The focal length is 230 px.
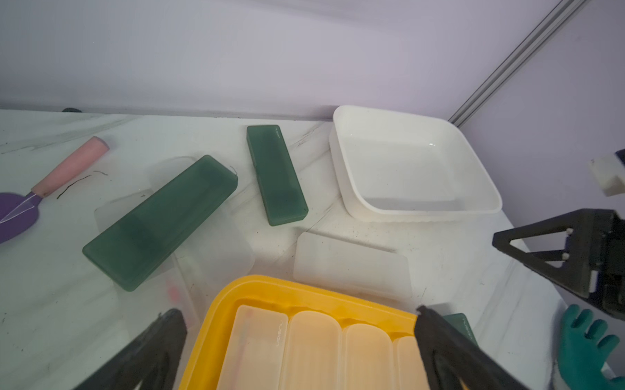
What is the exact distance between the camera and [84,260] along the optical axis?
0.294 meters

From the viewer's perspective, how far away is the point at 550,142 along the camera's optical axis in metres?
0.569

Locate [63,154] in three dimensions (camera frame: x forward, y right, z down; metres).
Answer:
(0.348, -0.388, -0.060)

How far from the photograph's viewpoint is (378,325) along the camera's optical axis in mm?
337

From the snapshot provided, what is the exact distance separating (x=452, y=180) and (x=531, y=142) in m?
0.221

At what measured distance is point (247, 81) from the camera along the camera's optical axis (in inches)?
18.40

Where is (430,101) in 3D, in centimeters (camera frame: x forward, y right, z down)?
(66.4, 32.9, -24.7)

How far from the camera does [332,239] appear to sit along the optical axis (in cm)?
38.8

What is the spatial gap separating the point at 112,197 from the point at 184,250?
0.134m

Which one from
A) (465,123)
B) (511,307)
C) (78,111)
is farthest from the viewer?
(465,123)

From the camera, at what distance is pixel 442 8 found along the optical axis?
0.455m

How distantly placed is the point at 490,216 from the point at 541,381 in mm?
300

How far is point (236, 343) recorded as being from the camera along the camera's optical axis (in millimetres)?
280

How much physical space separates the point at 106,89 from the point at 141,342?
0.512 m

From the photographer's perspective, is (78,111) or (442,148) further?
(442,148)

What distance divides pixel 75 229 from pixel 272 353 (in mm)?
306

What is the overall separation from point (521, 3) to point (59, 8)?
2.672ft

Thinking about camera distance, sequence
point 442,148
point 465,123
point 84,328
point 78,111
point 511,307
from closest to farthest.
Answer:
point 84,328
point 78,111
point 511,307
point 442,148
point 465,123

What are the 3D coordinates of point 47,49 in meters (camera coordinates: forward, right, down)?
(0.336, -0.404, -0.208)

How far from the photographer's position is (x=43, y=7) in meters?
0.300

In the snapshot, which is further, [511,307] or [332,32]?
[511,307]

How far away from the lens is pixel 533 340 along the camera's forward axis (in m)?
0.444

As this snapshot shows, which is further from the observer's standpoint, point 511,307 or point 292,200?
point 511,307
